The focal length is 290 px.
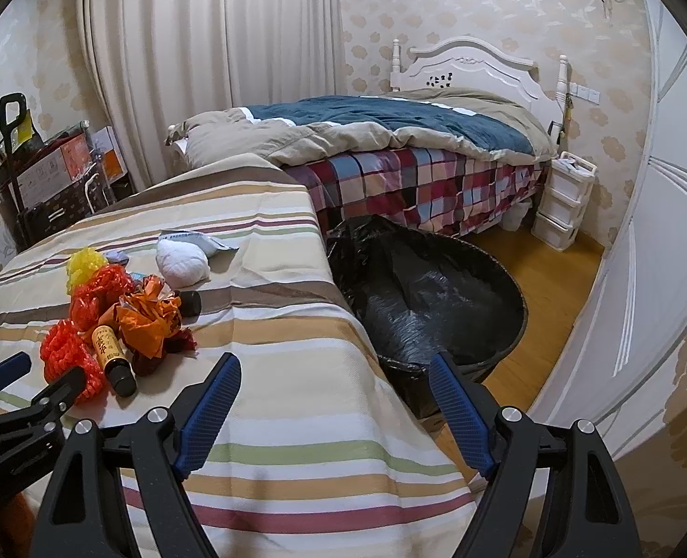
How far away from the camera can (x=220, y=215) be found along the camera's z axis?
1.162 ft

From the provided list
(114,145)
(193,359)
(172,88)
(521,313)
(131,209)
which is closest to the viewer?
(193,359)

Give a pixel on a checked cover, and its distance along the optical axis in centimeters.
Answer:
(428, 187), 79.3 centimeters

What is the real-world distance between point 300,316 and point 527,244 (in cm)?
169.8

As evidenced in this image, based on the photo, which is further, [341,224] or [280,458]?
[341,224]

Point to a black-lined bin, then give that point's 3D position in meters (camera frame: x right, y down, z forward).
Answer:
[433,302], at (0.142, 0.037, 0.435)

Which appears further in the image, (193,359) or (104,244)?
(104,244)

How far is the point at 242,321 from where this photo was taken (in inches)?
8.11

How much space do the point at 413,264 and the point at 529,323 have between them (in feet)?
2.90

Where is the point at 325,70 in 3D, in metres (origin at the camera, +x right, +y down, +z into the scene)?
(-0.139, -1.793, 1.982)

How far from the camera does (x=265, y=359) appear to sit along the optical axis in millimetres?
181

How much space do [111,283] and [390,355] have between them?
35.2 centimetres

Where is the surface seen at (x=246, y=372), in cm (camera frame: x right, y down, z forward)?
(-6.3, 6.1, 17.3)

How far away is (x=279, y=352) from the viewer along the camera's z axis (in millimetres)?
186

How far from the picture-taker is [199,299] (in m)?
0.22

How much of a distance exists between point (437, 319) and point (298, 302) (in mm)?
272

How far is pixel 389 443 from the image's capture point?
158mm

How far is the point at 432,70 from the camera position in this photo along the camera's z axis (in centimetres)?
182.0

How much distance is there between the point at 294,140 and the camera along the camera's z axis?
0.53 meters

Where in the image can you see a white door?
(651,260)
